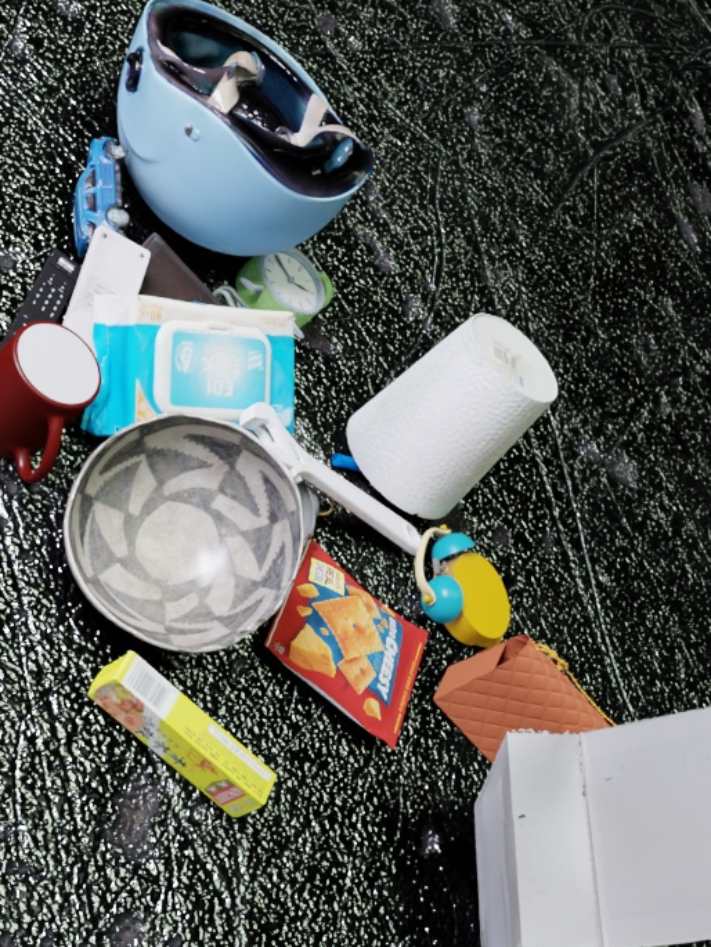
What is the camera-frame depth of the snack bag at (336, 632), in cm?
106.5
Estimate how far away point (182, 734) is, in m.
0.902
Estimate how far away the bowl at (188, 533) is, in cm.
95.9
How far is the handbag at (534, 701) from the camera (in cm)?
112.5
